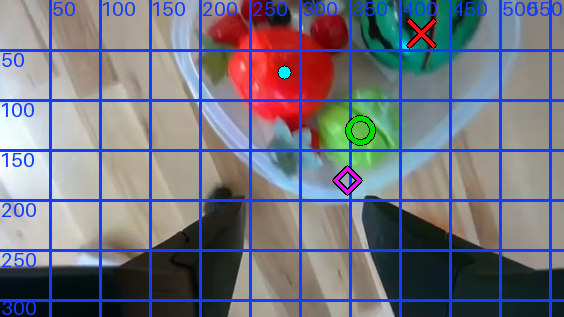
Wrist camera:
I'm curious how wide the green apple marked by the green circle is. 5.3 cm.
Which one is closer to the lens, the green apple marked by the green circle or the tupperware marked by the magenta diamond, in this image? The green apple.
